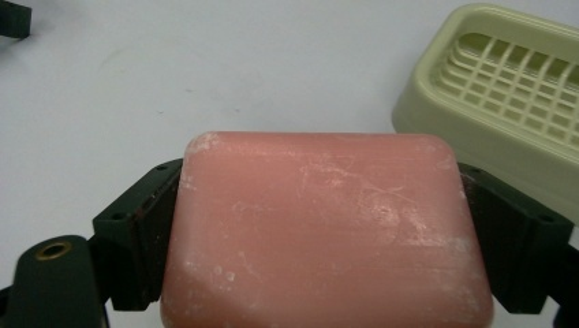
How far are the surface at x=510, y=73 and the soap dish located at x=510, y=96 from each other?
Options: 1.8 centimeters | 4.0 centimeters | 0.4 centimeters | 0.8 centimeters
1.8 centimeters
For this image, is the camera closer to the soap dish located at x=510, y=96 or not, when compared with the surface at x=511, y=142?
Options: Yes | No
No
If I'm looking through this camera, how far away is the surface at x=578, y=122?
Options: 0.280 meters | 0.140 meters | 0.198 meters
0.140 meters
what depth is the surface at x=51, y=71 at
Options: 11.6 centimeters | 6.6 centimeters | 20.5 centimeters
20.5 centimeters
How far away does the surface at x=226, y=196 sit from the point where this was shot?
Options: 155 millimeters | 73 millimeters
73 millimeters
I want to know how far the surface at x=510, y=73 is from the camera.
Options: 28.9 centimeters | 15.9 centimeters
15.9 centimeters
